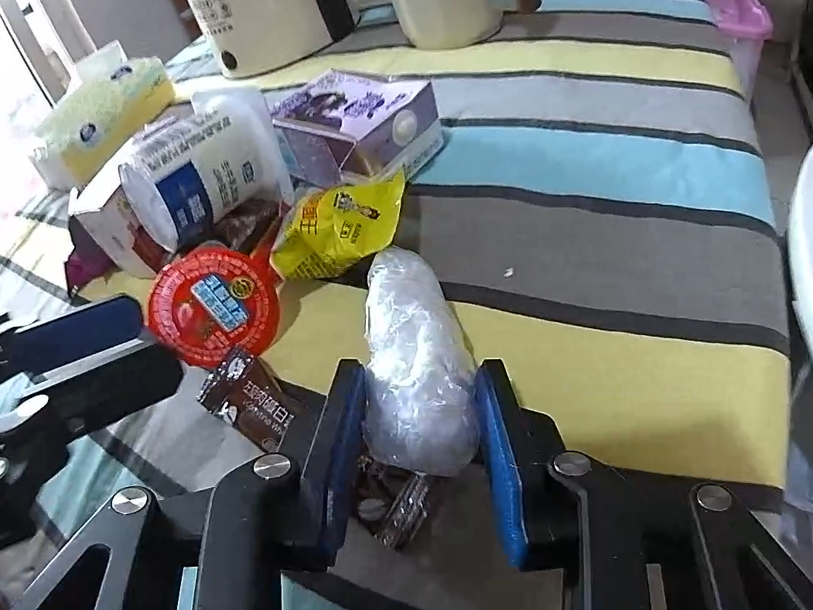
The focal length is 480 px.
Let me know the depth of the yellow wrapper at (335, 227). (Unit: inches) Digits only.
6.6
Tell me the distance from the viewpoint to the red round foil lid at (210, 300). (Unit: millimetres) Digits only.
152
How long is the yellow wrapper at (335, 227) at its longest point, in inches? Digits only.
1.9
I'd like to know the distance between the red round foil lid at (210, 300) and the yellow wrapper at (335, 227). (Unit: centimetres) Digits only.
5.1
